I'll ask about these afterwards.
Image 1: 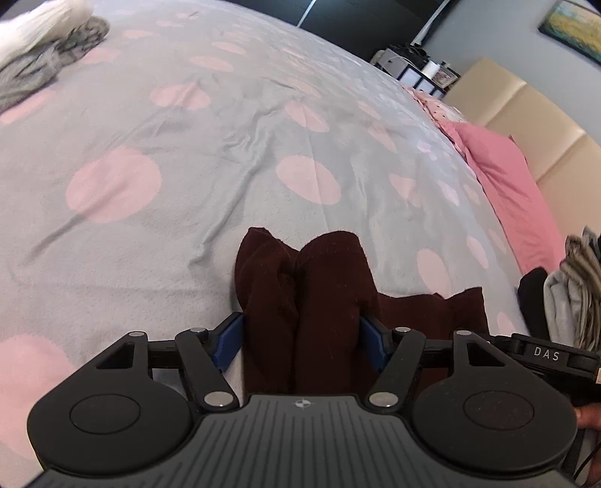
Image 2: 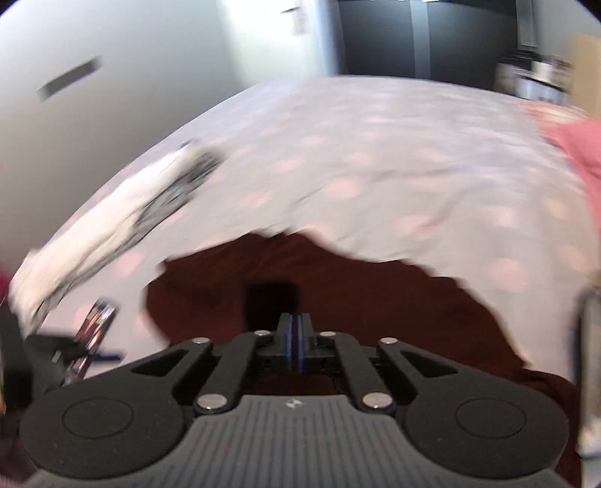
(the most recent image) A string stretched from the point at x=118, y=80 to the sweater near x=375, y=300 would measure 204.2 cm.
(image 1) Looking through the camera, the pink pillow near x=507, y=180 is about 71.4 cm away.
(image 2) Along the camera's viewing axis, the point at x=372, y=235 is 44.3 cm out.
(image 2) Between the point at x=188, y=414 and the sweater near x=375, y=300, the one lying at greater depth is the sweater near x=375, y=300.
